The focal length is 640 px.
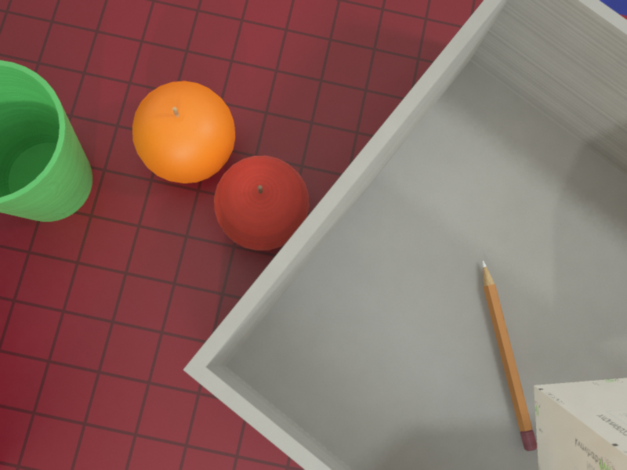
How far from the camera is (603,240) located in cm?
45.6

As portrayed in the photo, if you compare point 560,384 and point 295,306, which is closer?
point 560,384

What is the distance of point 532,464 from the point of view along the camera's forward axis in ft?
1.388

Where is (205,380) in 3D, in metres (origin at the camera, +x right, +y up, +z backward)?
(-0.052, -0.071, -0.310)

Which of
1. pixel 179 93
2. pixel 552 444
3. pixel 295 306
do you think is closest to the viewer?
pixel 552 444

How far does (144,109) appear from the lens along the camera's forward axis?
0.403 m

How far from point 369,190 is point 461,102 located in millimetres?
97

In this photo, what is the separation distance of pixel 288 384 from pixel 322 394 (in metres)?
0.024

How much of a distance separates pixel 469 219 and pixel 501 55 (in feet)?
0.384

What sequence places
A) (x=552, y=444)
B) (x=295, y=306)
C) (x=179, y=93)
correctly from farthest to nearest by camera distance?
(x=295, y=306) > (x=179, y=93) > (x=552, y=444)

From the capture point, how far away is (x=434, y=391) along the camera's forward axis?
0.429 meters

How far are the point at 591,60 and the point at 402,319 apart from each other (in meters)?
0.204

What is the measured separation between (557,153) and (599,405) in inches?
8.38

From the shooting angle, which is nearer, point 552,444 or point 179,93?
point 552,444

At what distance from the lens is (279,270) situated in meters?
0.322

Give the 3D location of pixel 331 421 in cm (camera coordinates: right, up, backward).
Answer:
(1.2, -12.4, -42.2)

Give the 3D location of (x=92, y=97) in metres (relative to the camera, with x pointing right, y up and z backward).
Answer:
(-0.160, 0.099, -0.461)

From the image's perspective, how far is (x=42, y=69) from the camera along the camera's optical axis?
18.22 inches

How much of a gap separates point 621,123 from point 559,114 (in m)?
0.047

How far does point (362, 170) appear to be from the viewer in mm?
335

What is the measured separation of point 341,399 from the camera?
0.425 m

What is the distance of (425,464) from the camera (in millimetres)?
420

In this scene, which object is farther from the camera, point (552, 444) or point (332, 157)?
point (332, 157)
